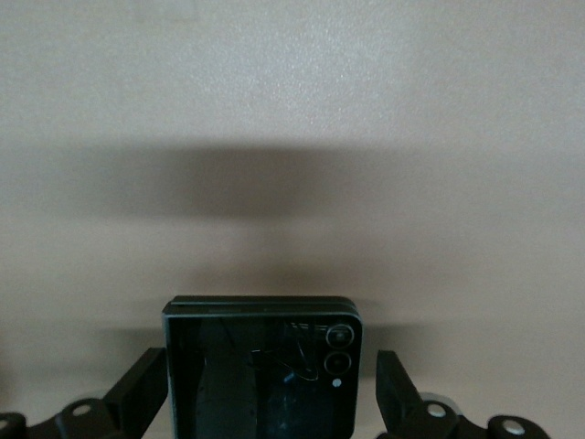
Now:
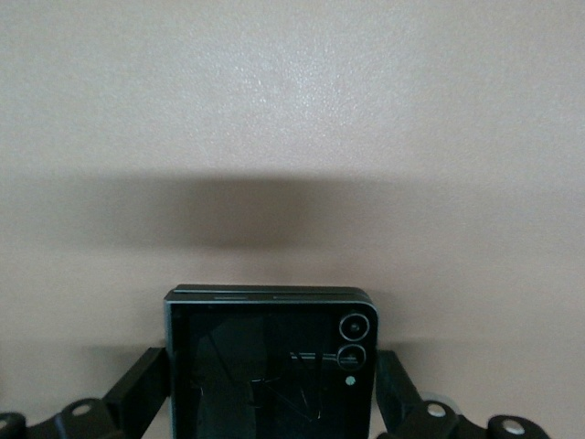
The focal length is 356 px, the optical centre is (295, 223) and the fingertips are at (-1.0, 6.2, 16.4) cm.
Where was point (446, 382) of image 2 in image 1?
[442, 368]
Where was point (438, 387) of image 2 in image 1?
[436, 371]
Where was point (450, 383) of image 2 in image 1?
[446, 369]
